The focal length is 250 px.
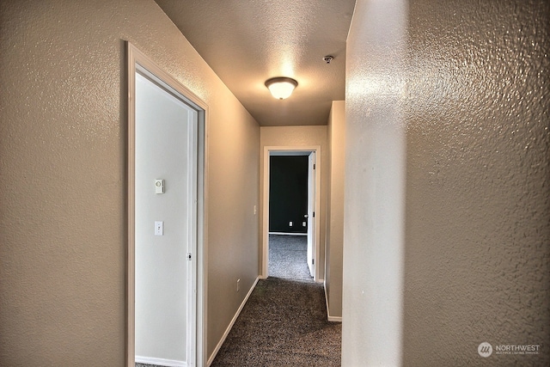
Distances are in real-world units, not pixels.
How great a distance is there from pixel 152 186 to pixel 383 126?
1.83 meters

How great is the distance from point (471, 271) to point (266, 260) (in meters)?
3.72

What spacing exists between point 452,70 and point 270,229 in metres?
7.00

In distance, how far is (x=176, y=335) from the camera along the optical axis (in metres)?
1.96

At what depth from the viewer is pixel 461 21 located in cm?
42

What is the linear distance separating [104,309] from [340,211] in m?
2.22

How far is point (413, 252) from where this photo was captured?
55 cm

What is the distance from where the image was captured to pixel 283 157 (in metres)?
7.22

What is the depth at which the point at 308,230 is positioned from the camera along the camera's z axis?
4316 millimetres

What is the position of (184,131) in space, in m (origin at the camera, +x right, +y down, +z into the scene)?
(-0.71, -0.40, 1.92)

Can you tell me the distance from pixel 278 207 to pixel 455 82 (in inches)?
272

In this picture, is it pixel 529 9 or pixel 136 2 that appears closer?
pixel 529 9

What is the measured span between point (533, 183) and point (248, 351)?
242cm

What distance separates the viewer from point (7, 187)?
26.0 inches

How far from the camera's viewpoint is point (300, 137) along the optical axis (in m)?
3.77

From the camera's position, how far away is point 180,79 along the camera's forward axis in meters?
1.50

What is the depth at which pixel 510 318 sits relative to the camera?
0.33 meters

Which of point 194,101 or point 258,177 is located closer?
point 194,101

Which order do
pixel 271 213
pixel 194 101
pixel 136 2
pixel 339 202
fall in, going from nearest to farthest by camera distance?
pixel 136 2 → pixel 194 101 → pixel 339 202 → pixel 271 213

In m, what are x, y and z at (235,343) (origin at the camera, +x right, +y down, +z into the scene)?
(-0.37, 1.47, 2.26)

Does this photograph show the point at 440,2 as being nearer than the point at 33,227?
Yes

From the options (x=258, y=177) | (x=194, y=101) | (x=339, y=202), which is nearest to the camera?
(x=194, y=101)

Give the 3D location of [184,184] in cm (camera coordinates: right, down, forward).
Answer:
(-71, 1, 192)
